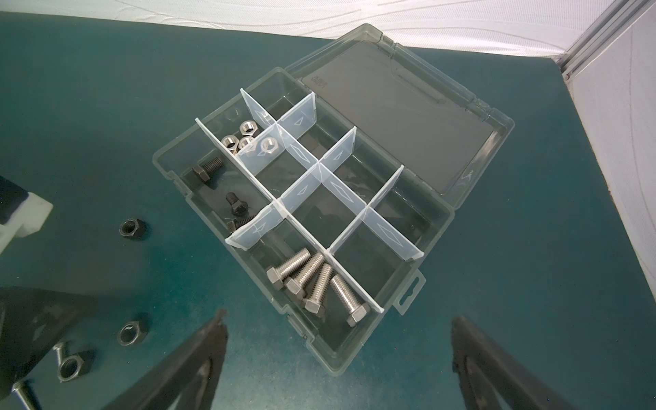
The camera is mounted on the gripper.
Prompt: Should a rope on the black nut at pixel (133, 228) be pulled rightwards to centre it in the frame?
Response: Yes.

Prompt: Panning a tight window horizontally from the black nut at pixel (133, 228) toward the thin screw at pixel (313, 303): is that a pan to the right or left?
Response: Right.

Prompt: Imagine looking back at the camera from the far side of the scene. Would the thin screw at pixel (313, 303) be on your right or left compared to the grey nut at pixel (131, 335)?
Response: Left.

